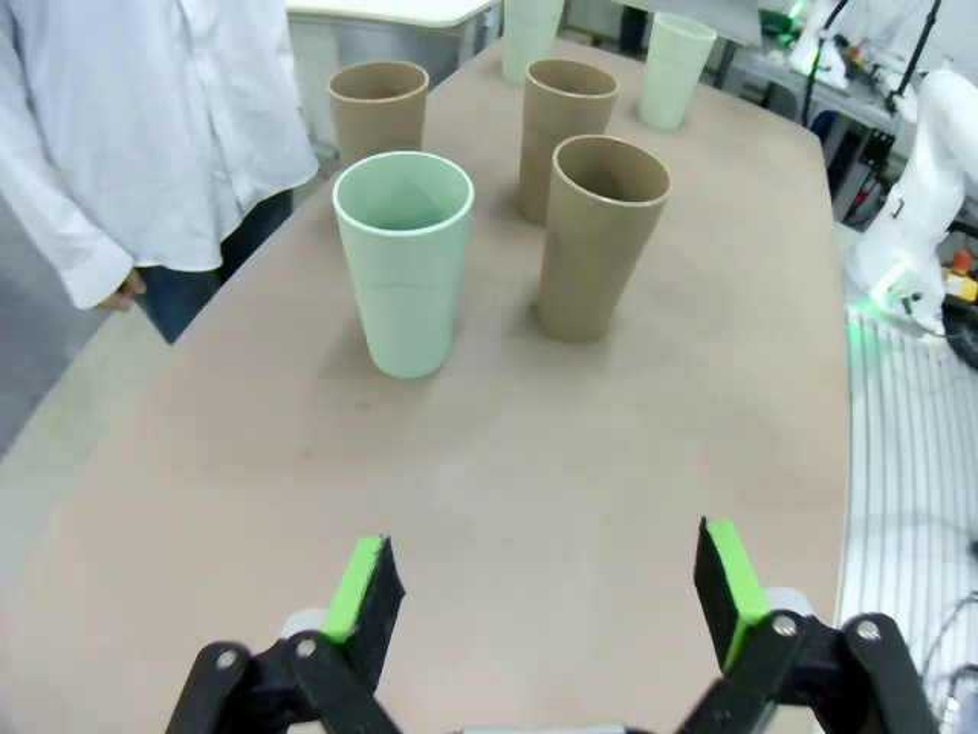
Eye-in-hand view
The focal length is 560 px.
To grasp the mint cup @ (405, 260), the gripper must open about 7.7 centimeters.
The camera sees the mint cup @ (405, 260) at a depth of 32.6 centimeters.
